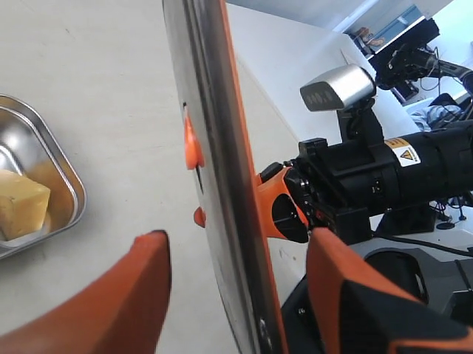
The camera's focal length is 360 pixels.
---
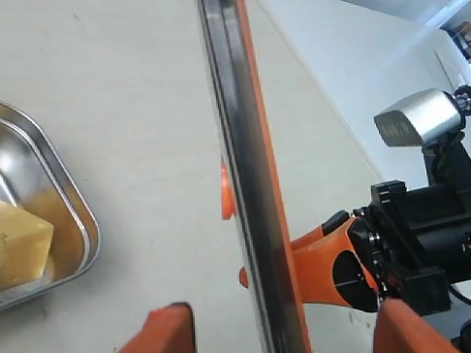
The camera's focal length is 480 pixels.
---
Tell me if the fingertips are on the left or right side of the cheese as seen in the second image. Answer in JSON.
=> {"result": "right"}
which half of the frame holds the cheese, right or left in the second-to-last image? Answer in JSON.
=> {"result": "left"}
